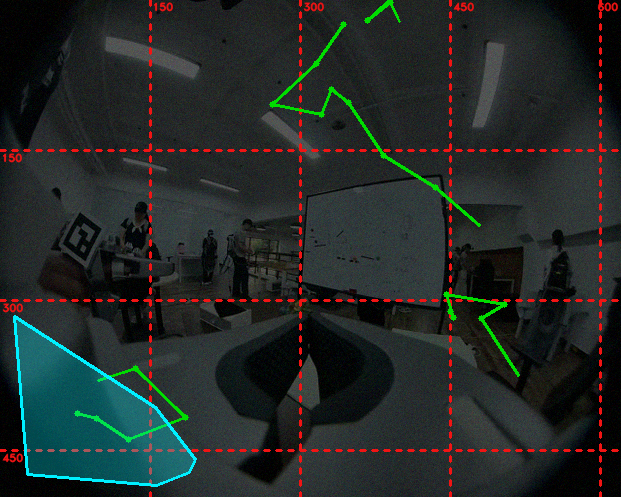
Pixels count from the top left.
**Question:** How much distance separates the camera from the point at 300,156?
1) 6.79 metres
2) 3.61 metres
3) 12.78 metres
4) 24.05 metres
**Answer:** 2)

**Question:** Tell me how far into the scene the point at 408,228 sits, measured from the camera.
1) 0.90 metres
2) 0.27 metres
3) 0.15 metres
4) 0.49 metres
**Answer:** 1)

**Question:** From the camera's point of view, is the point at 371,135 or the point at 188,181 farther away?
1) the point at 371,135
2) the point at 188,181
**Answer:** 2)

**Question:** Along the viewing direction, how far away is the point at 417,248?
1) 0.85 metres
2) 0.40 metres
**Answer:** 1)

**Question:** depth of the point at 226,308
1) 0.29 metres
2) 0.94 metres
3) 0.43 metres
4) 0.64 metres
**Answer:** 4)

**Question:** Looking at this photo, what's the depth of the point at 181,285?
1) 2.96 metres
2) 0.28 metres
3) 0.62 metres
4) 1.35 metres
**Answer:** 1)

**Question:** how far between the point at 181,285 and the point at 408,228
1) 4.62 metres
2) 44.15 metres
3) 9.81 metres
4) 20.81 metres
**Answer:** 1)

